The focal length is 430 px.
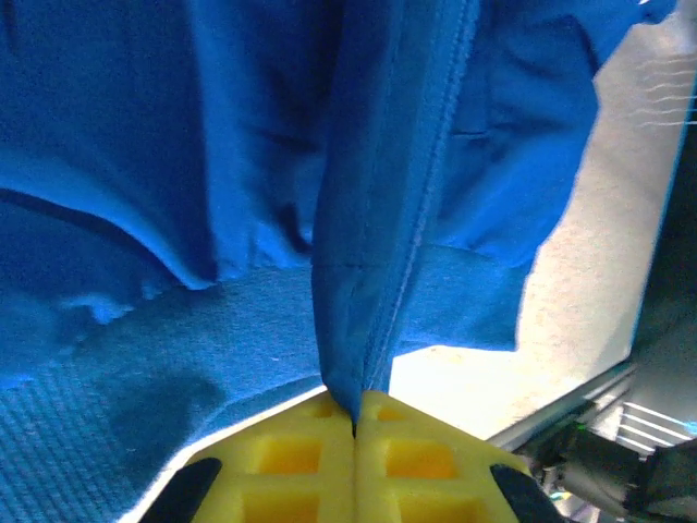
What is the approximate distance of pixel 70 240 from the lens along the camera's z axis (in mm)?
96

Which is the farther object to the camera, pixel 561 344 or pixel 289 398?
pixel 561 344

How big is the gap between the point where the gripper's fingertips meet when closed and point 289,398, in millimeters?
63

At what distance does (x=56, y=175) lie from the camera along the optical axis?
0.293 feet

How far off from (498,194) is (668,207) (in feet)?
1.911

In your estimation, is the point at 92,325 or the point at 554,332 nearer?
the point at 92,325

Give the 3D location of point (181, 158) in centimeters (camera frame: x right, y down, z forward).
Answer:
(-4.2, -2.6, 10.6)

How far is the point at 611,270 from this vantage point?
444 mm

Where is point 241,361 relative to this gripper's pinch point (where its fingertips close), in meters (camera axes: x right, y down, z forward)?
(-0.034, -0.003, 0.038)

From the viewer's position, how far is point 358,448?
68 mm

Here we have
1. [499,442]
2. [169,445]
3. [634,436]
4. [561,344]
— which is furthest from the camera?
[634,436]

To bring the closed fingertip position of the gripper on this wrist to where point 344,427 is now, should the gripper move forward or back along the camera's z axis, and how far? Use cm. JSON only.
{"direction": "back", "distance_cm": 1.9}

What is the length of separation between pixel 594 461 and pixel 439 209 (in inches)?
13.50

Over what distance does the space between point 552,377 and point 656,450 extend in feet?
0.374

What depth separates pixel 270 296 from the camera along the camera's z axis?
0.135 metres

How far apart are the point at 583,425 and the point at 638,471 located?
0.058 m

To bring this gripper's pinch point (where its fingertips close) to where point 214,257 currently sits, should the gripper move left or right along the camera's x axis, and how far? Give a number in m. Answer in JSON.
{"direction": "left", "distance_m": 0.038}

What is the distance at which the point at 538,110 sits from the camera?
0.190 metres

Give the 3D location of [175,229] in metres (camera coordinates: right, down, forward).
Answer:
(-0.044, -0.008, 0.109)

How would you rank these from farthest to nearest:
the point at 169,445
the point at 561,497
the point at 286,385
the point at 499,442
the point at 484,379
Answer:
the point at 561,497 → the point at 499,442 → the point at 484,379 → the point at 286,385 → the point at 169,445

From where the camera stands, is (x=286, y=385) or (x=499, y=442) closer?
(x=286, y=385)

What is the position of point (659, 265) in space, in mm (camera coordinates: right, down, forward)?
(462, 6, 623)

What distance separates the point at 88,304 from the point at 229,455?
5.7cm

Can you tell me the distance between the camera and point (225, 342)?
4.96 inches

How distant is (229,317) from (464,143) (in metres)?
0.122

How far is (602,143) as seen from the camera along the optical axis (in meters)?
0.346

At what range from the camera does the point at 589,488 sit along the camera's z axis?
1.249ft
